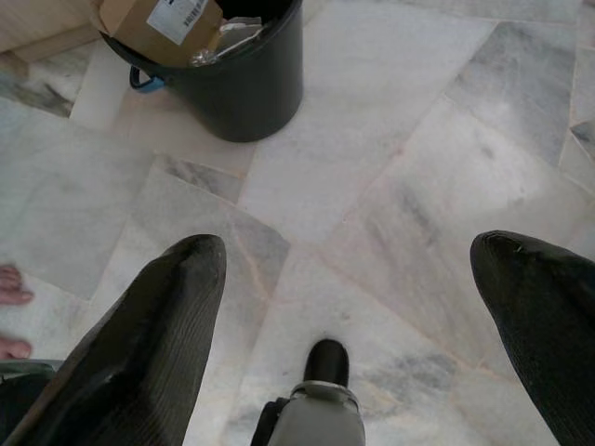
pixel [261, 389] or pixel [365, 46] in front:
pixel [261, 389]
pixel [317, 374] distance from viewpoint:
589 mm
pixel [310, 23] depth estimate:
787 mm
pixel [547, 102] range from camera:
685 mm
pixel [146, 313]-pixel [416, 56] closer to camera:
pixel [146, 313]
